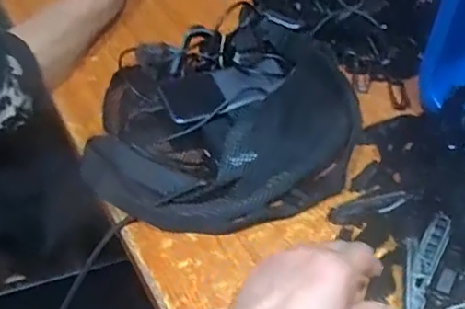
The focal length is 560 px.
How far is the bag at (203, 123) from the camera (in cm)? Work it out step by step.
Opposite edges: (86, 143), (356, 143)
True size ≈ 26.8 cm
Size in pixels = 356 - 86 = 270 px
Distance = focal length * true size / size in pixels = 560 * 26.8 / 270 = 55.6 cm
